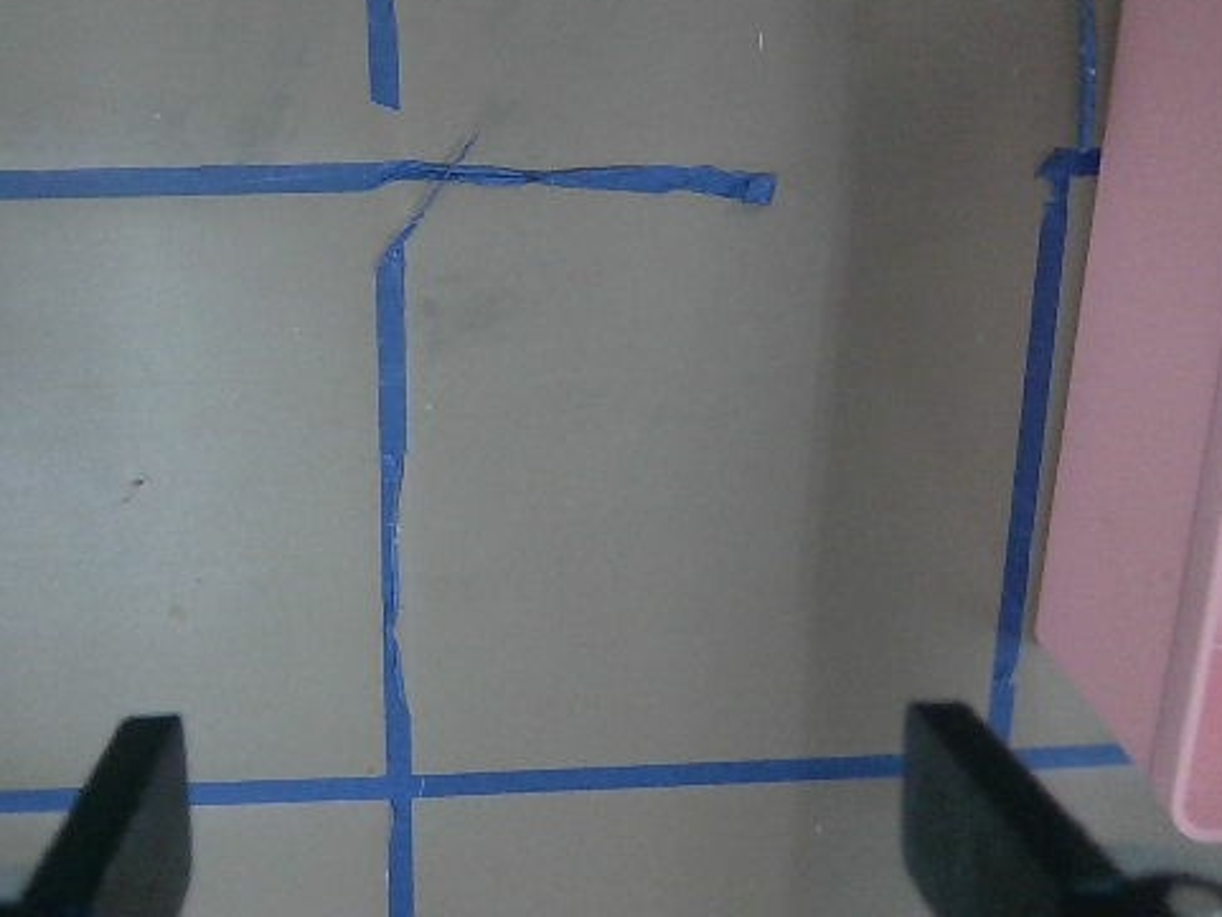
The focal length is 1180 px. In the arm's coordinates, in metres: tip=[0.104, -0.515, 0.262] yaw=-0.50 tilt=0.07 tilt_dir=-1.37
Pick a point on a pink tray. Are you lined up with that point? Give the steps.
Pink tray: pixel (1147, 613)
Going straight down, the gripper lands at: (452, 348)
Offset right in the image ≈ 0.220 m
Offset up in the image ≈ -0.082 m
Image right, in the arm's axes = (cos(yaw), sin(yaw)) = (cos(-0.50), sin(-0.50)) = (0.878, -0.479)
Image up, in the arm's axes = (-sin(yaw), cos(yaw)) = (0.479, 0.878)
Move = offset right · image right + offset up · image up = 0.220 · (0.878, -0.479) + (-0.082) · (0.479, 0.878) = (0.154, -0.177) m
Goal = tip + move = (0.104, -0.515) + (0.154, -0.177) = (0.258, -0.692) m
Distance to move = √(0.154² + (-0.177)²) = 0.235 m
Lined up (within 0.02 m)? 0.235 ≥ 0.02, so no
